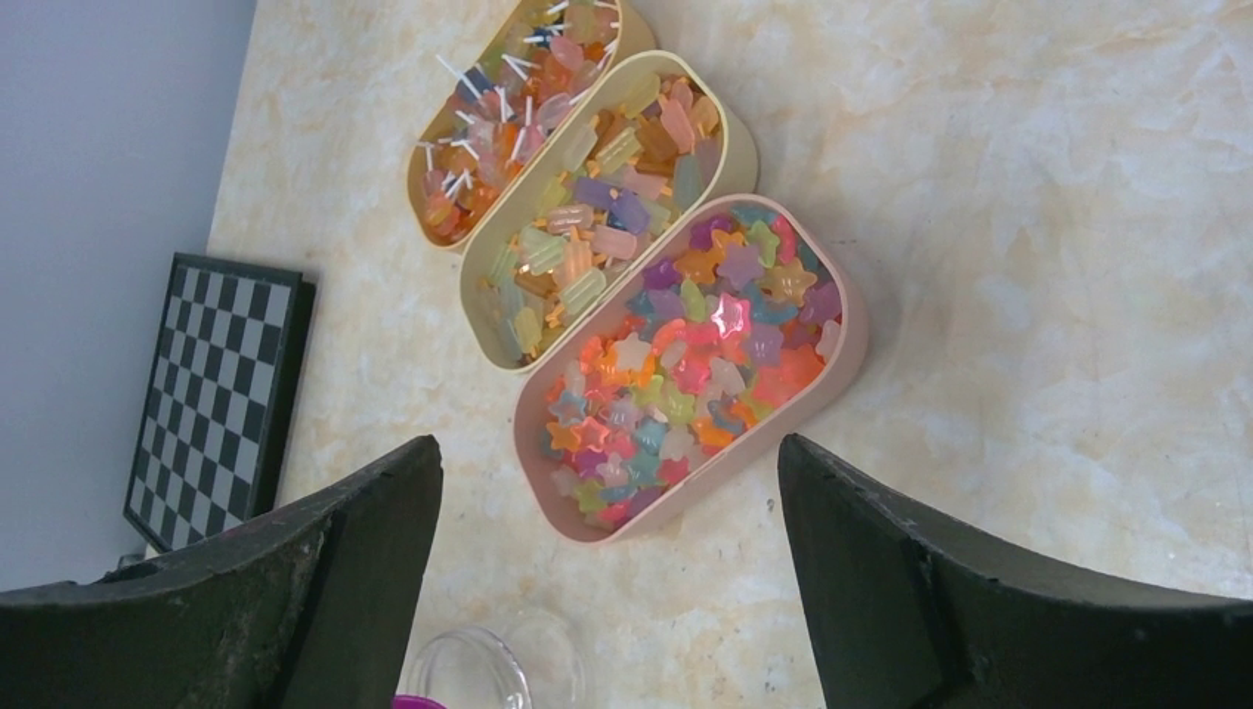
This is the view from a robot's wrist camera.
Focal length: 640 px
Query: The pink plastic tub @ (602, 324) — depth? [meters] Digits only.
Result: 0.332
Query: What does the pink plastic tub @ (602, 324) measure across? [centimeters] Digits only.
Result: 10.6
